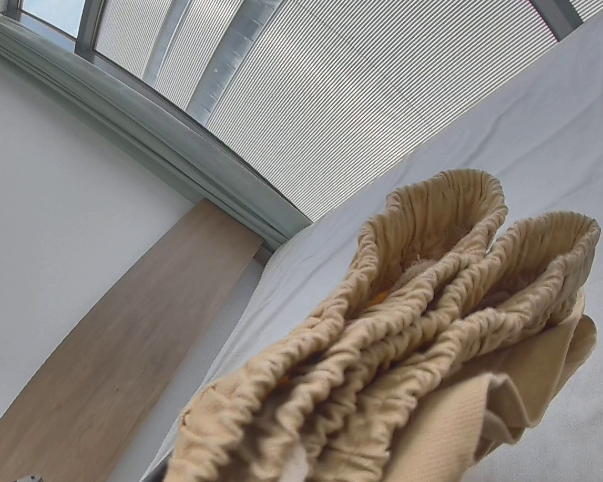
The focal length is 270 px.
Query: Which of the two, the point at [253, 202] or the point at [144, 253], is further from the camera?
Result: The point at [253, 202] is deeper.
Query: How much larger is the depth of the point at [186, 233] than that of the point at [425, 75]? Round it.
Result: 9 inches, approximately.
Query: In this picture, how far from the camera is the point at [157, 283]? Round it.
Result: I'd say 38 inches.
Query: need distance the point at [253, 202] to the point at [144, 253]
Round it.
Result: Around 22 inches.
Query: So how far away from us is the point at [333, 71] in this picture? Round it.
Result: Maybe 41 inches.
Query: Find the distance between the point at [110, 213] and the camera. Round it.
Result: I'd say 42 inches.
